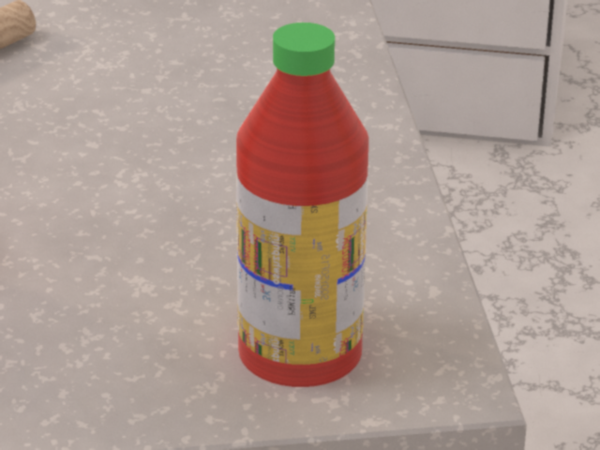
From the viewpoint of this photo, point (333,211) is 96.7cm away.
Comparing point (82,136) with point (242,276), the object at greater depth is point (82,136).
The z-distance from the camera to the bottle @ (301,218) is 96.5cm.
